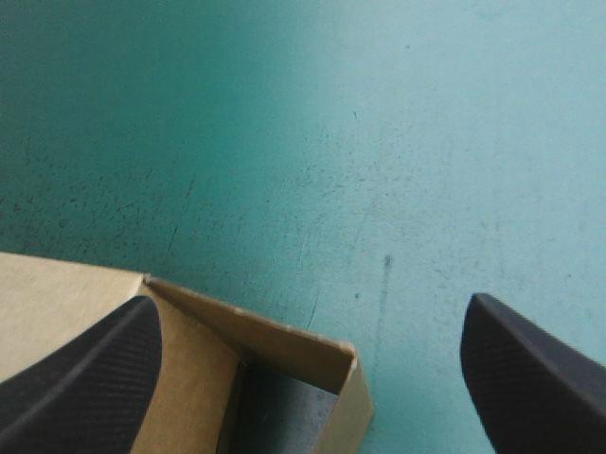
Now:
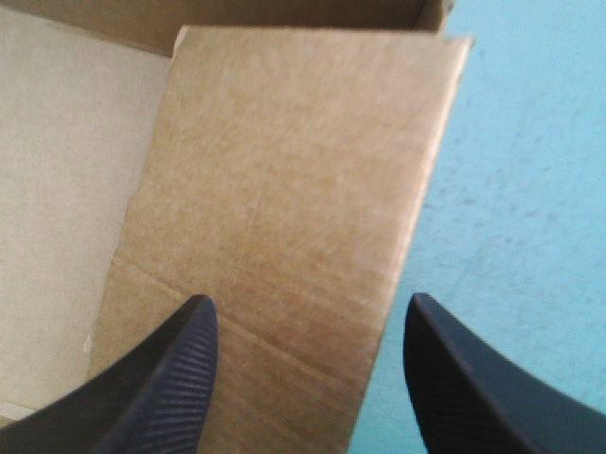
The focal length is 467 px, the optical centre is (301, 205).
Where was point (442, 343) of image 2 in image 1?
on the gripper
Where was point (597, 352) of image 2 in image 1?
[449, 244]
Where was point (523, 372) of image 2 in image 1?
on the gripper
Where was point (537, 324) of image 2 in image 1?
[411, 235]
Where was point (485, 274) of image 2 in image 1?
[377, 214]
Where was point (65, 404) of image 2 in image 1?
on the gripper
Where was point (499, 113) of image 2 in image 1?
[369, 135]
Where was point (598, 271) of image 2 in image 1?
[440, 201]
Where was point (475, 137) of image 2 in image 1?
[359, 148]
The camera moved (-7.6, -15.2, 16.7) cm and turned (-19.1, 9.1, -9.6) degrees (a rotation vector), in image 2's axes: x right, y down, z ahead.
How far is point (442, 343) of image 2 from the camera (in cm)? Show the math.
In image 1: it moves with the camera, so can't triangulate
Depth: about 9.3 cm
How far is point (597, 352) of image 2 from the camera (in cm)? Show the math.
In image 1: (449, 244)
Lens distortion: small
Without the rotation = (449, 244) rotated by (19.1, -9.1, 9.6) degrees = (377, 106)
Parallax in y = 106 - 352 = -246 px
Pixels from centre = 106 - 205 = -99 px
Depth = (focal length * move down - pixels from centre * move ahead) / parallax = (467 * (-15.2) - (-99) * 16.7) / (-246) = (-7098.4 - (-1653.3)) / (-246) = -5445.1 / (-246) = 22.1 cm
